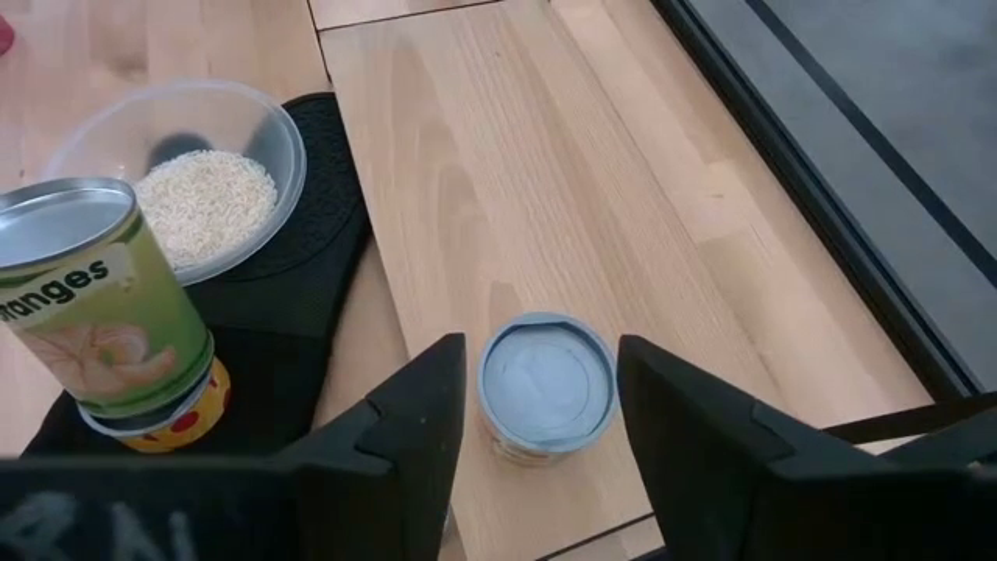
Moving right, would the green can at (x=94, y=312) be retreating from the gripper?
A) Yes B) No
B)
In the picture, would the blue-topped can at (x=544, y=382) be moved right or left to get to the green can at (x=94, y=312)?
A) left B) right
A)
